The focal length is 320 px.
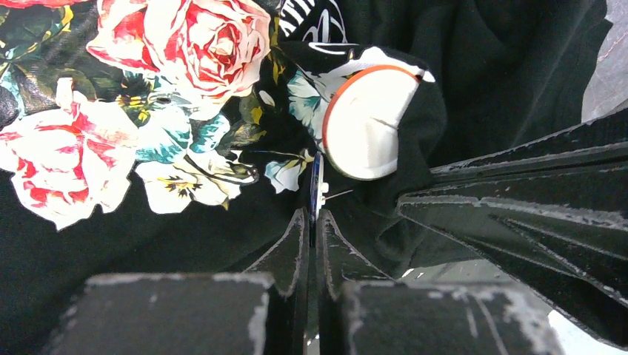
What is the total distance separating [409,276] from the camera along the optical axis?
0.21 meters

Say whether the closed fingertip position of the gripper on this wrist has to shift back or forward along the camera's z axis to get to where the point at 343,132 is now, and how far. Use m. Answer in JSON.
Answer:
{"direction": "back", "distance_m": 0.035}

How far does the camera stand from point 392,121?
0.12 metres

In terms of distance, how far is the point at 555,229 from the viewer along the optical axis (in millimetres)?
90

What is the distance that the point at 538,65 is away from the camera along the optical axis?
151mm

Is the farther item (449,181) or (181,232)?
(181,232)

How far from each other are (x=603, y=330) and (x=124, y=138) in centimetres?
19.1

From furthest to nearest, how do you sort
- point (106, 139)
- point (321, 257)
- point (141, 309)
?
point (106, 139) → point (321, 257) → point (141, 309)

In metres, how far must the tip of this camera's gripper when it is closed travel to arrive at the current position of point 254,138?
0.05

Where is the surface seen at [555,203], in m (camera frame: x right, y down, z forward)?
(0.059, 0.006, 0.079)

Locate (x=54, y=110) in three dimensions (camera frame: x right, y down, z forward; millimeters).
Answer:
(-110, -28, 131)

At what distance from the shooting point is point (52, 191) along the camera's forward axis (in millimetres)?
134

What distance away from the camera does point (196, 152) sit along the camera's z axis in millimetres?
152

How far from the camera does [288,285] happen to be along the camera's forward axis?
0.229ft

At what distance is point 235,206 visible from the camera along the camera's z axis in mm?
160

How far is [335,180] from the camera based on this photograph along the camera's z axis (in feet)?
0.50

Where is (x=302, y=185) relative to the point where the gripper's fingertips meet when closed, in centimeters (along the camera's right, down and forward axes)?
(-0.7, -1.5, 1.5)

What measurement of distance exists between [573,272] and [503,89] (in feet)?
0.31

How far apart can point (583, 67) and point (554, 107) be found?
4.4cm

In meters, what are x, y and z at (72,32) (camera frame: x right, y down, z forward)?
(-0.102, -0.060, 0.131)

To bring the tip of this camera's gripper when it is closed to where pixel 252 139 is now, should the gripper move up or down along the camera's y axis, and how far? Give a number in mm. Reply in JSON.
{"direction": "up", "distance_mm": 38}

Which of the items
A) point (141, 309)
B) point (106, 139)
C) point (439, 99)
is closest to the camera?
point (141, 309)

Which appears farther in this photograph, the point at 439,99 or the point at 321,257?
the point at 439,99

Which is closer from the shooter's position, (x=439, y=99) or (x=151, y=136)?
(x=439, y=99)

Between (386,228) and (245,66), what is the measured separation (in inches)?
4.51

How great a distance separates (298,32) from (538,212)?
0.11 m

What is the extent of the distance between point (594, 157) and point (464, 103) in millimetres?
87
